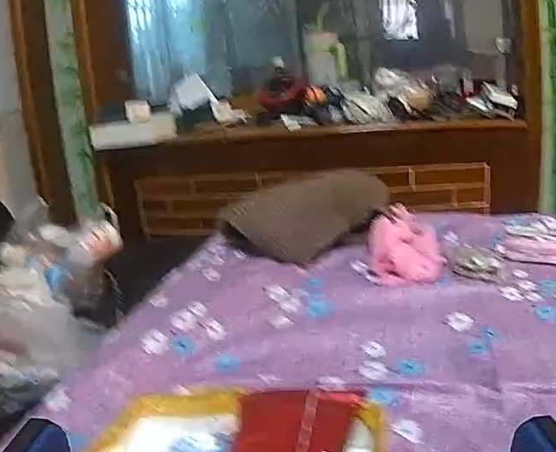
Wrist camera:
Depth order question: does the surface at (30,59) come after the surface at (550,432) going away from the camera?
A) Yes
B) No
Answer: A
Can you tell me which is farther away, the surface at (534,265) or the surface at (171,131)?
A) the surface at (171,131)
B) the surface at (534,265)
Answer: A
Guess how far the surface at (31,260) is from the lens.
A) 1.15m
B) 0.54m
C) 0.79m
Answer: A
